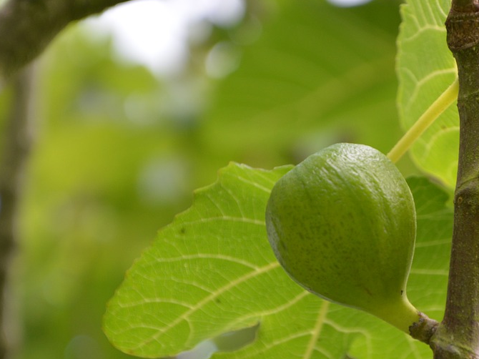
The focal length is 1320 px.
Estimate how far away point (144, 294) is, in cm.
39.6
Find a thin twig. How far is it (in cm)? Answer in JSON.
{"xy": [471, 238], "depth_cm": 30.8}
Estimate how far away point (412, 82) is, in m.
0.416
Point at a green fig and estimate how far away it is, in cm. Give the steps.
Pixel: (347, 229)
Edge pixels: (309, 156), (404, 330)
Size in pixels = √((404 - 309)² + (330 - 156)²) = 198 px
True size ≈ 4.9 cm
Depth = focal length · true size / size in pixels = 1320 · 4.9 / 198 = 32.7 cm
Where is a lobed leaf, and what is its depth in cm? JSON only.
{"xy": [288, 349], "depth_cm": 42.1}
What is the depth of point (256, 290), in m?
0.409
